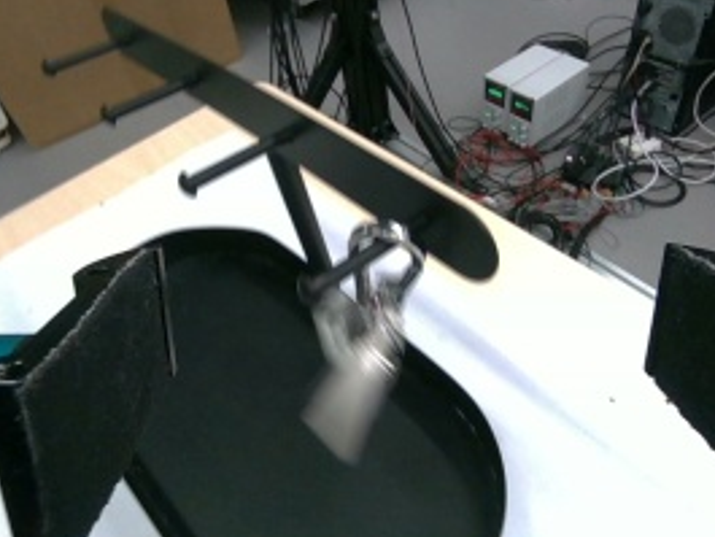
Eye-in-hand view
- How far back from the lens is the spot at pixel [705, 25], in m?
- 1.20 metres.
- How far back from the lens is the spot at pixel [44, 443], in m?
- 0.06 metres.
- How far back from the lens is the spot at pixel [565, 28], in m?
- 1.83 metres.
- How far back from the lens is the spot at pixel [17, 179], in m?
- 1.66 metres.
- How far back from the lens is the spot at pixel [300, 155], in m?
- 0.20 metres.
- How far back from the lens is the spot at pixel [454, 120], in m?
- 1.59 metres.
